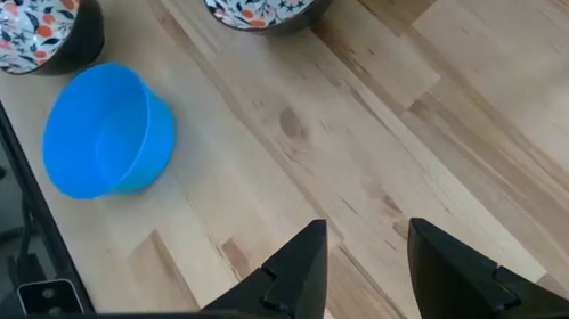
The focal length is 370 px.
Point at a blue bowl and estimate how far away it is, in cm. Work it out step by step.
Pixel: (110, 125)
Endpoints: (60, 95), (150, 184)
Size in the image = sqrt((150 - 60)^2 + (184 - 95)^2) = 127 px
Actual size ≈ 12.0 cm
Distance from the camera = focal length * actual size / size in the image = 370 * 12.0 / 127 = 35.0 cm
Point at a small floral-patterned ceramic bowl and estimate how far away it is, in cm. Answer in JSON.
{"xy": [47, 29], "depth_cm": 40.3}
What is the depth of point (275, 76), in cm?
32.4
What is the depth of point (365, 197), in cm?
27.9
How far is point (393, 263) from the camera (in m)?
0.264
